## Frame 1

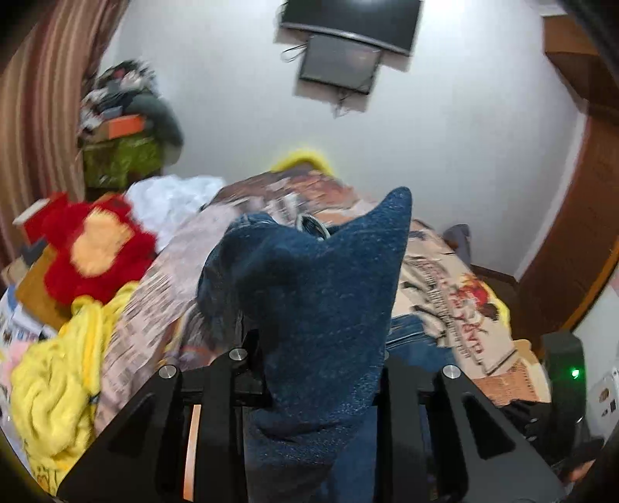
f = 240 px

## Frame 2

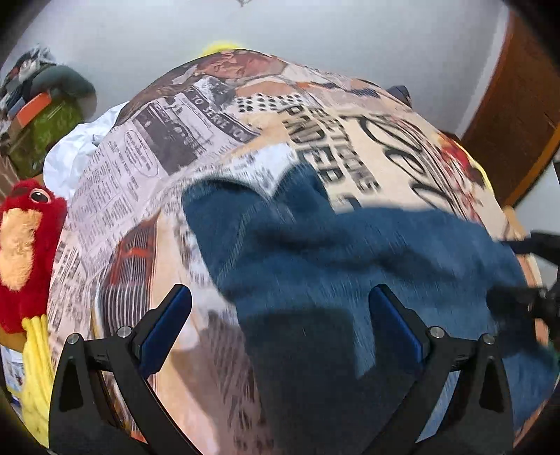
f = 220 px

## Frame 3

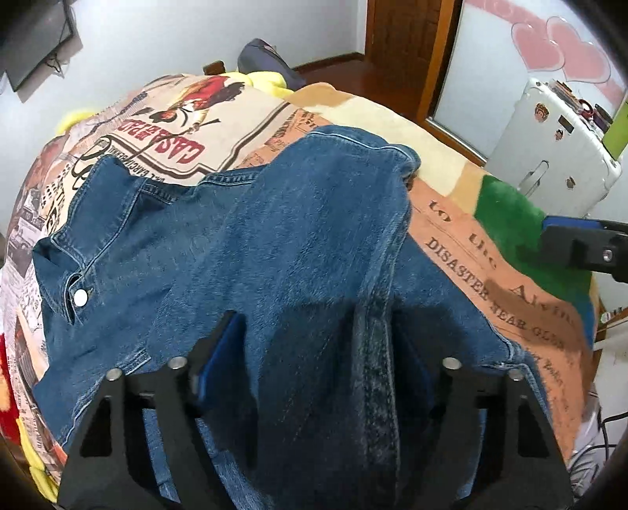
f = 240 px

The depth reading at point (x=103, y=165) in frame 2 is 25 cm.
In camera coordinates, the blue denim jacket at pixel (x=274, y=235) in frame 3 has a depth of 13 cm.
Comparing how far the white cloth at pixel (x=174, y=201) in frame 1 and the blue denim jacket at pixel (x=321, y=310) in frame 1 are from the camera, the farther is the white cloth.
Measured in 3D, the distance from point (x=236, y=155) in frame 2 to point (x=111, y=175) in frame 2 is 20 cm.
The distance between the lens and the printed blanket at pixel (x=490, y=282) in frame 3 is 15 cm.
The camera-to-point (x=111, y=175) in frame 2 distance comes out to 24 cm.
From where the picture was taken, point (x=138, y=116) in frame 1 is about 93 cm away.
